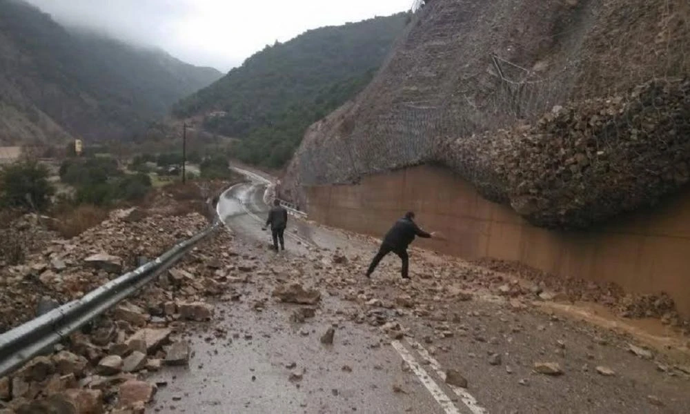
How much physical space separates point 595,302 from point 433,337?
14.4 feet

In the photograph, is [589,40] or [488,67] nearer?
[589,40]

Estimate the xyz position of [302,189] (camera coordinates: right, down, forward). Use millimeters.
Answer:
(-3227, -1338, 45906)

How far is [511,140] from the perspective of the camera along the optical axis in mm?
14359

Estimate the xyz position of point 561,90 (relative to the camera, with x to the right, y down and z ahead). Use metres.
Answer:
(4.64, -2.51, 12.96)

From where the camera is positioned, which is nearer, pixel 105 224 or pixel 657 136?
pixel 657 136

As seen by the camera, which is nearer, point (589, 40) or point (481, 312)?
point (481, 312)

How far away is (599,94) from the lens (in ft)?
36.9

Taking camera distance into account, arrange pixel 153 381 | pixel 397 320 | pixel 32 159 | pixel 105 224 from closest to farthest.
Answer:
1. pixel 153 381
2. pixel 397 320
3. pixel 105 224
4. pixel 32 159

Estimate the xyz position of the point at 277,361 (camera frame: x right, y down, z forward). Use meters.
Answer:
(-0.67, 1.54, 6.00)

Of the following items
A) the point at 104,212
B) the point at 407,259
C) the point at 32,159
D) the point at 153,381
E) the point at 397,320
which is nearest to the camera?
the point at 153,381

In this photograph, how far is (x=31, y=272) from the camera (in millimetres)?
7754

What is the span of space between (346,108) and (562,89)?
34.9 metres

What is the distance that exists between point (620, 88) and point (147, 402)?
30.6ft

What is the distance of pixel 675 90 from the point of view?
29.5 feet

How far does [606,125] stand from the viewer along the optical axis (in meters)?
10.1

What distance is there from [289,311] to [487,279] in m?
6.27

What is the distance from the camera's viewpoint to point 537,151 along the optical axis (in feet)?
40.4

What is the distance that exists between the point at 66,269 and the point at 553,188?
867 centimetres

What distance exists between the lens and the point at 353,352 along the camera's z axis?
21.3 feet

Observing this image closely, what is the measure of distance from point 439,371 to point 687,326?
467cm

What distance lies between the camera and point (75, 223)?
1602cm

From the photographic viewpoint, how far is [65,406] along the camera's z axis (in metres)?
3.77
